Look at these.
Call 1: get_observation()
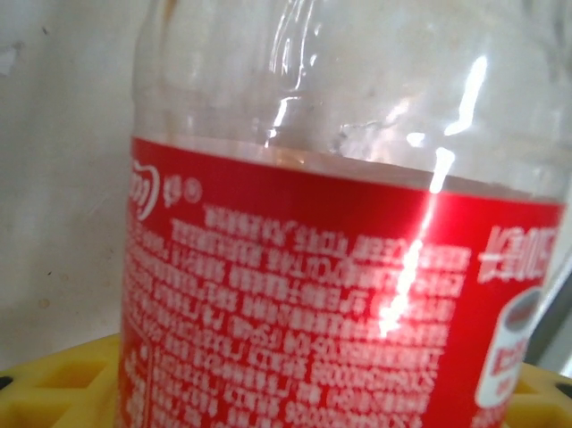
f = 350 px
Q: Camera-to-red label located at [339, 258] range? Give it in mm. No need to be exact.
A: 42 mm
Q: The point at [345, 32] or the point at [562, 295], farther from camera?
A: the point at [562, 295]
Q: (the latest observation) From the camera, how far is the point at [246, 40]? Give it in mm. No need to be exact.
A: 95 mm
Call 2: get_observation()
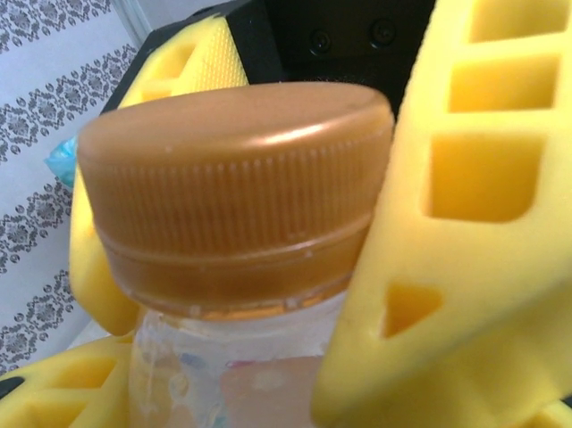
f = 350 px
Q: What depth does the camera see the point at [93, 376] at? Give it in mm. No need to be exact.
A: 66 mm
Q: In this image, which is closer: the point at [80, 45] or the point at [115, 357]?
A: the point at [115, 357]
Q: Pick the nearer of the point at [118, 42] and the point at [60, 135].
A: the point at [60, 135]
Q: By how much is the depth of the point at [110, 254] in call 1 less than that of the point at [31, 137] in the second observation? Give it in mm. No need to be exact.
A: 492 mm
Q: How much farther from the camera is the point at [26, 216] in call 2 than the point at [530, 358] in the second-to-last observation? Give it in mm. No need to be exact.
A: 434 mm
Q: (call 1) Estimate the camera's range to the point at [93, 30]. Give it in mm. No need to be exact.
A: 89 mm
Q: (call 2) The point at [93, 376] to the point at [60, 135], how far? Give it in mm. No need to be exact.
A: 703 mm
